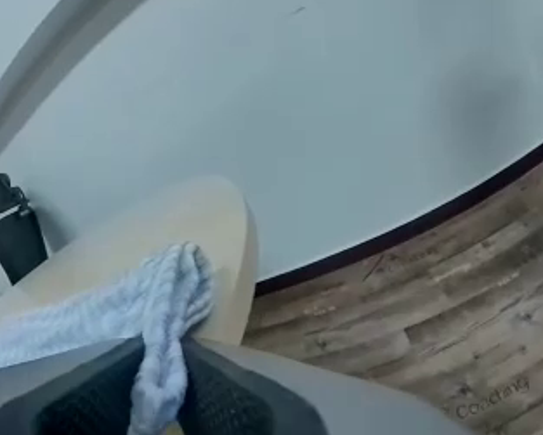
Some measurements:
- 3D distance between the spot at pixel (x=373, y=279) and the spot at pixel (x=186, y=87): 102.2 cm.
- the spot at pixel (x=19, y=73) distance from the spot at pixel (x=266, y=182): 115.1 cm.
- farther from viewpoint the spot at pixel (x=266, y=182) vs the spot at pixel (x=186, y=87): The spot at pixel (x=266, y=182).
